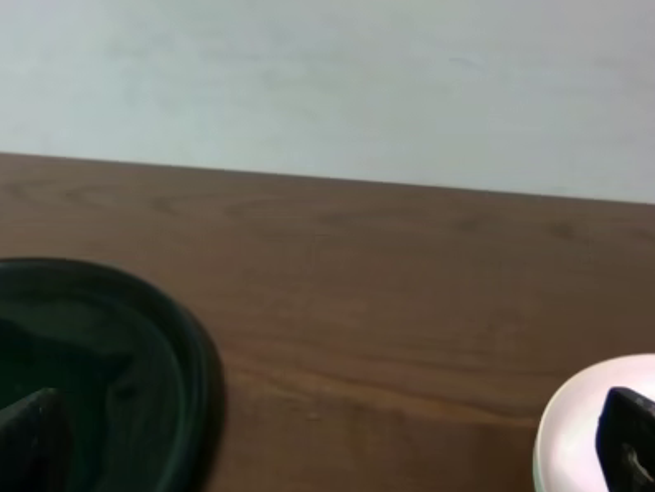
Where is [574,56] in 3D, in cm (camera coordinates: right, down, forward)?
(23.5, -18.0, 50.4)

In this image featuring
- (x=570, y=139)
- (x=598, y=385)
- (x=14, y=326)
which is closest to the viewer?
(x=598, y=385)

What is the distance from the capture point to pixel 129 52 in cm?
61.5

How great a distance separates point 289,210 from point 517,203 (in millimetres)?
236

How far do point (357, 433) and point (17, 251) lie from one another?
1.233 feet

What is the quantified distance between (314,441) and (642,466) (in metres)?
0.238

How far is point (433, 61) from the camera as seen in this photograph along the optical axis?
1.764ft

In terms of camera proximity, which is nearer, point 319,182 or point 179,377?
point 179,377

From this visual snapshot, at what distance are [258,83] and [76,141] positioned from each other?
274mm

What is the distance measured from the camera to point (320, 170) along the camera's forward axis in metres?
0.627

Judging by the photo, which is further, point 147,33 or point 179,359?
point 147,33

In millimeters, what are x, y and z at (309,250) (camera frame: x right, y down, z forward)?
(-16, 4, 483)

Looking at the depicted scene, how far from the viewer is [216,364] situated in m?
0.357

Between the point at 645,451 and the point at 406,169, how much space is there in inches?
20.84

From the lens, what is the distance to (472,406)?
0.322 m

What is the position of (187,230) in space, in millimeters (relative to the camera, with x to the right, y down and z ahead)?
(-137, -16, 524)

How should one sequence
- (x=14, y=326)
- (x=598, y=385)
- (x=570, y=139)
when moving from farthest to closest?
(x=570, y=139)
(x=14, y=326)
(x=598, y=385)

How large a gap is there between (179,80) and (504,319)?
0.449 meters

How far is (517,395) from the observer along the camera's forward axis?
0.329m

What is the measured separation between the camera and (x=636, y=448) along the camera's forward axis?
0.289 feet

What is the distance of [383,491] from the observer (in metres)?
0.276

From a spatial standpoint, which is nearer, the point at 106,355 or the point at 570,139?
the point at 106,355

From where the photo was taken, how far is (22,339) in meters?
0.382
